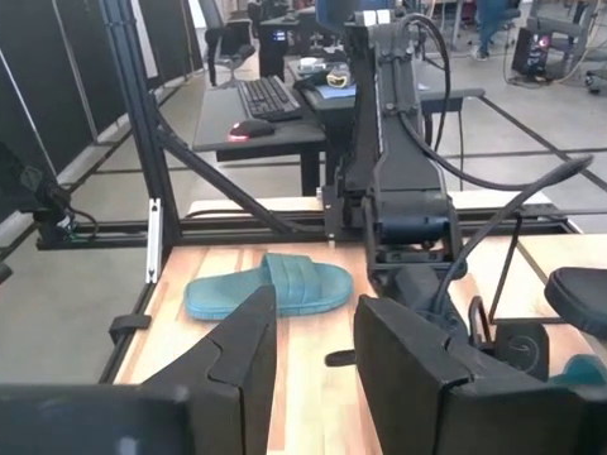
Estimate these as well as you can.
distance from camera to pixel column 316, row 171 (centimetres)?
around 158.0 centimetres

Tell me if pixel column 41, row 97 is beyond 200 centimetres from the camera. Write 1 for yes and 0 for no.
1

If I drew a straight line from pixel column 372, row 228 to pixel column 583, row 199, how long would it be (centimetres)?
around 268.1 centimetres

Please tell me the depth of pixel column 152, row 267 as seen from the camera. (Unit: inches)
around 28.0 inches

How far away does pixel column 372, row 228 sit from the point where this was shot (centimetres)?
around 38.2 centimetres

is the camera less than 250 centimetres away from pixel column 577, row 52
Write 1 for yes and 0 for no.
0

